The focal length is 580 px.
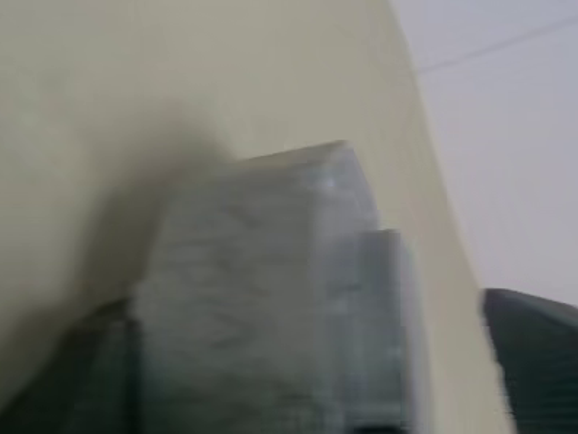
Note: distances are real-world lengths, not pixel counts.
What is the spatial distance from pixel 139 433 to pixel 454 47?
0.564m

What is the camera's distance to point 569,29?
553mm

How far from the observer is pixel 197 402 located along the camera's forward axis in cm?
7.6

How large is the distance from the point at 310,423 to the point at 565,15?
1.892 ft

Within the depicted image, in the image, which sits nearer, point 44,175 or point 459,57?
point 44,175

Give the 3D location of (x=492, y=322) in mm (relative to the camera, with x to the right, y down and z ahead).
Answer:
(35, 18, 98)

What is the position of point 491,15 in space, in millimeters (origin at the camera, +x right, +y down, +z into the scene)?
(187, -187, 554)

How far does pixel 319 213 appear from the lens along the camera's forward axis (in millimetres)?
88

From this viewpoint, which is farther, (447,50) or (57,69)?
(447,50)

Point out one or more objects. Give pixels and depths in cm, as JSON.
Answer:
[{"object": "lid", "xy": [382, 373], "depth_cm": 8.0}]

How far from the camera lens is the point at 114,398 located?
7.2cm

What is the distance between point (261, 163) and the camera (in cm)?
10.5

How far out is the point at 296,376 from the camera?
74 mm

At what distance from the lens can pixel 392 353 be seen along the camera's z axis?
0.270 feet

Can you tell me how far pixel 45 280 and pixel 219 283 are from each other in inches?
1.10

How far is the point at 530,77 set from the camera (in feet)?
1.910
